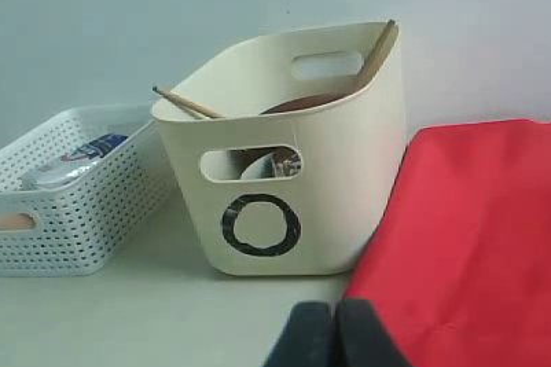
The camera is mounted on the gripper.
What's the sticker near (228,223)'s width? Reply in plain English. Around 61 mm, I'd say.
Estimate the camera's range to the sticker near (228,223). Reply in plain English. Looks like 502 mm.
